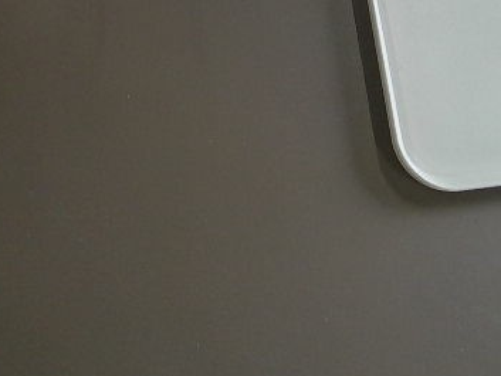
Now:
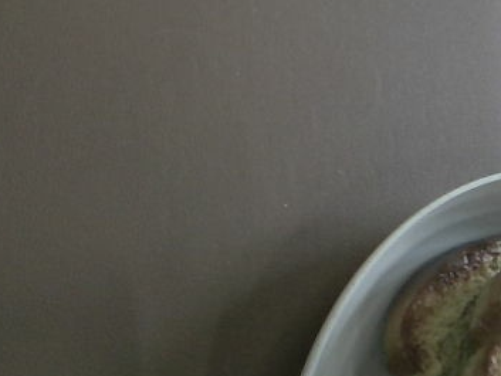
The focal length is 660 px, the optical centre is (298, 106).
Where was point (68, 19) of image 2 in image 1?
out of view
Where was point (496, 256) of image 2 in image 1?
out of view
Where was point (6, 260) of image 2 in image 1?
out of view
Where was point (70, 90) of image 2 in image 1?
out of view
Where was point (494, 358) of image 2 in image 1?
out of view
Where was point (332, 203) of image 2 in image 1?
out of view
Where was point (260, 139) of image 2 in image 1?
out of view
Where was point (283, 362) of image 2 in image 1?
out of view
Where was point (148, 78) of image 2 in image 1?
out of view
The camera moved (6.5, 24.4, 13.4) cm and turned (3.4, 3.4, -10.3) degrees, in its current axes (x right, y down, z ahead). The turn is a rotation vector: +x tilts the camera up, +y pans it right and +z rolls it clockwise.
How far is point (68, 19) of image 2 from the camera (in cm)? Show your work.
Same point in image 1: out of view, so can't triangulate
Estimated depth ~ 20.4 cm
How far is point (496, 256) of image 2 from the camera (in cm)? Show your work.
Same point in image 1: out of view, so can't triangulate
Estimated depth ~ 20.8 cm
